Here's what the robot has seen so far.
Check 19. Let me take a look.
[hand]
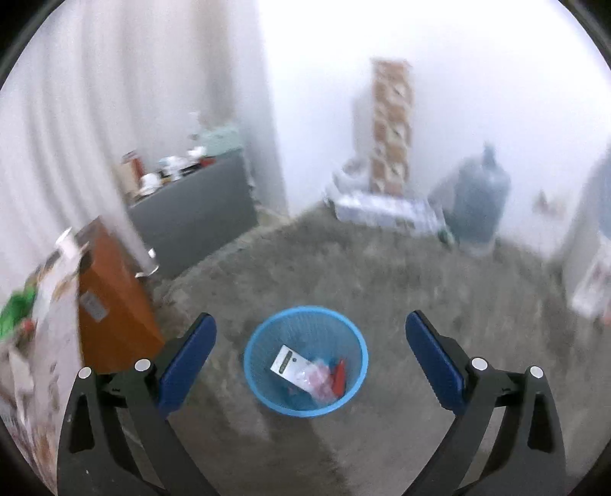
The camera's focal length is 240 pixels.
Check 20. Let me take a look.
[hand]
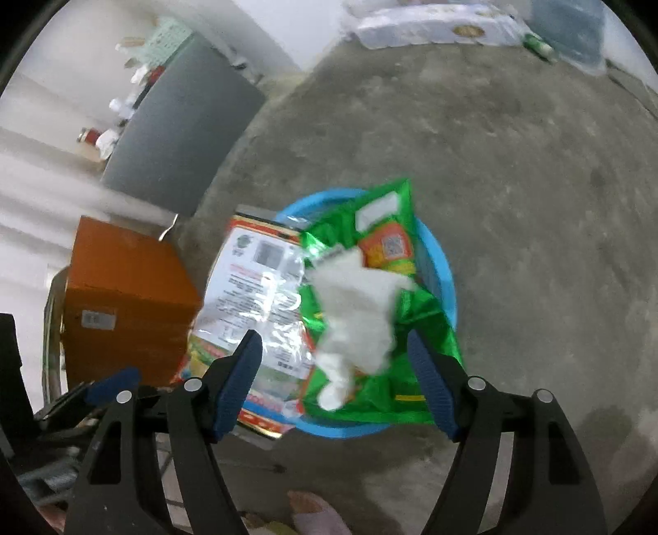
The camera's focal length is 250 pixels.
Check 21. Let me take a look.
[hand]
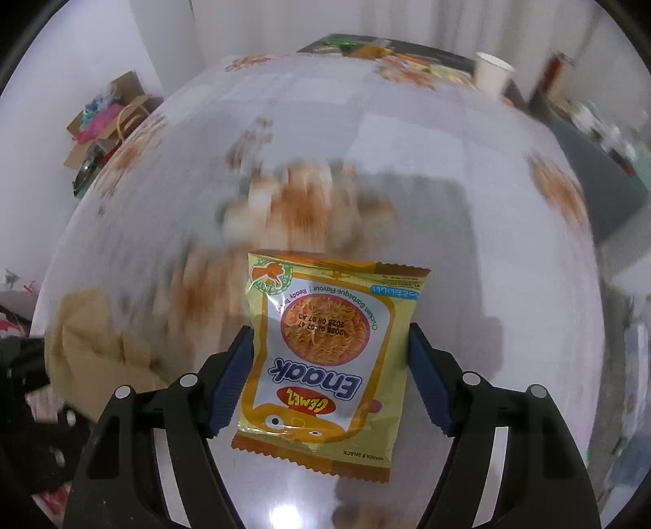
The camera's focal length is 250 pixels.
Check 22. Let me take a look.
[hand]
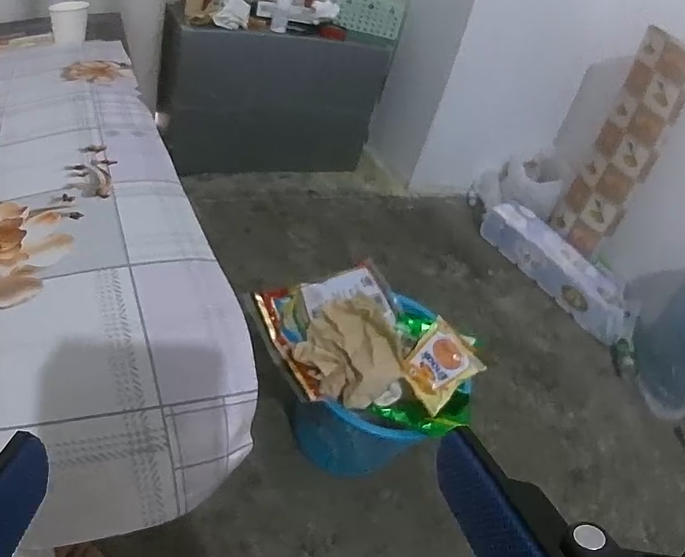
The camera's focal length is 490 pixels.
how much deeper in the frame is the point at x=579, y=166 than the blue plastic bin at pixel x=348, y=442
75.8 cm
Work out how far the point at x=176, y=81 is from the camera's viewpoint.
100.5 cm
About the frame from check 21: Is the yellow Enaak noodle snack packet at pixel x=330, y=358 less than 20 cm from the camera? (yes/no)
yes
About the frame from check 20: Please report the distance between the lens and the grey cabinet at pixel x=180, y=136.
64.7 cm
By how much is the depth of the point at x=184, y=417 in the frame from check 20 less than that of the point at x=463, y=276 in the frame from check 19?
71.9 cm
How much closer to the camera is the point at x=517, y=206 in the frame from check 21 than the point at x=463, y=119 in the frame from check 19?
64.3 cm
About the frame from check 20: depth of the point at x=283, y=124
74.1 cm
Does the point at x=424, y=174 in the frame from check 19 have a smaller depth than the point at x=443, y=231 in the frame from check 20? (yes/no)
no
